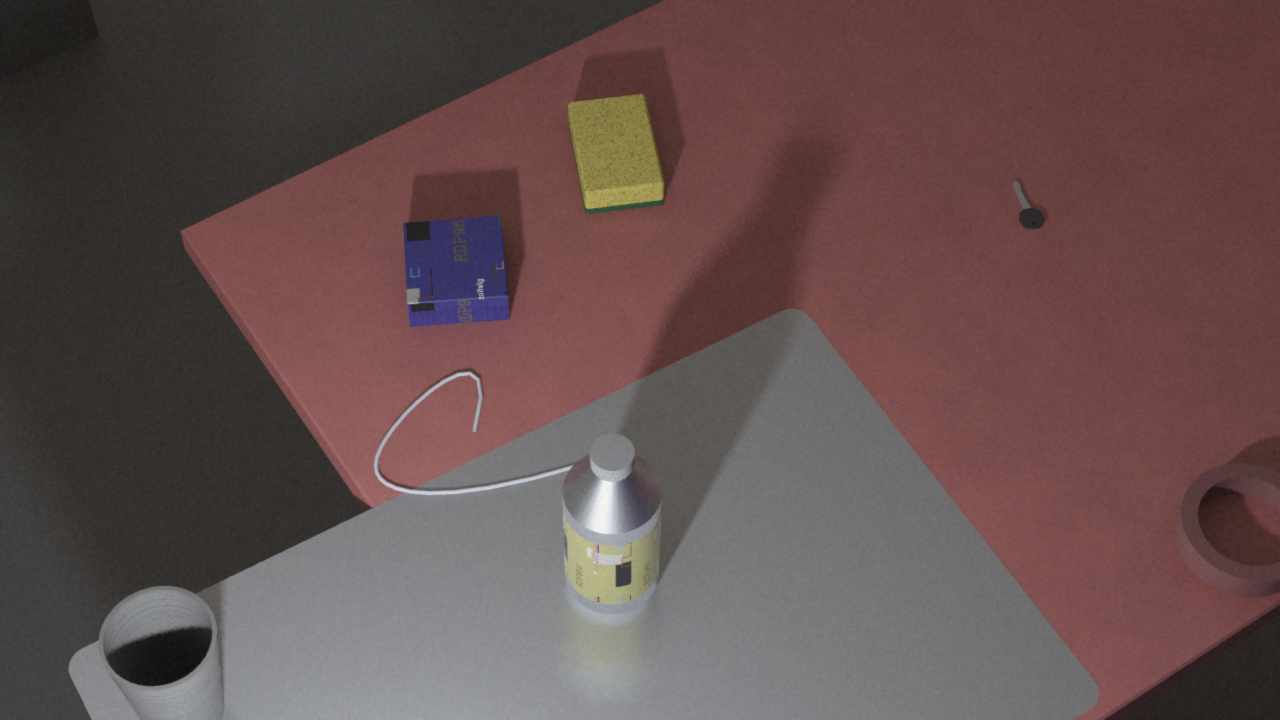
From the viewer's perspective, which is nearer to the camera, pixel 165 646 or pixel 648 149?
pixel 165 646

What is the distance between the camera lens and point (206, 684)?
1475 millimetres

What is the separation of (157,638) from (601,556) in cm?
31.0

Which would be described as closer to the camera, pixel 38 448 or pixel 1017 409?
pixel 1017 409

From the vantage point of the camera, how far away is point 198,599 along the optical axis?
1479 mm

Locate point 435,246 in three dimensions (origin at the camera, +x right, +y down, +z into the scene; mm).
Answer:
(-162, -90, 1756)

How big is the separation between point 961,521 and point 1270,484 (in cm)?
23.1

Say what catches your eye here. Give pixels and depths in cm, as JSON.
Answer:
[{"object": "cup", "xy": [164, 654], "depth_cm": 153.8}, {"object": "box", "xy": [455, 271], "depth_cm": 174.2}]

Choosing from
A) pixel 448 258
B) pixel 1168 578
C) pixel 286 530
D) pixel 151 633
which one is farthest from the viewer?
pixel 286 530

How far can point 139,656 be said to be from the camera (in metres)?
1.520

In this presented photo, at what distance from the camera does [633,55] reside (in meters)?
1.918

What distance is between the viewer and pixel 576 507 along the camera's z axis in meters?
1.516

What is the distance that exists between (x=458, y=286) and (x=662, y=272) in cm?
16.8

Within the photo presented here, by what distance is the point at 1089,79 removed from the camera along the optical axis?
75.15 inches

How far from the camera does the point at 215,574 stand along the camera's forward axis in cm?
264.0

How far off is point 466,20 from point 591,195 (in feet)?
4.667

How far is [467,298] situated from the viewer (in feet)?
5.666

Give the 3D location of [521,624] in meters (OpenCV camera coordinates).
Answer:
(-0.085, 0.191, 1.600)
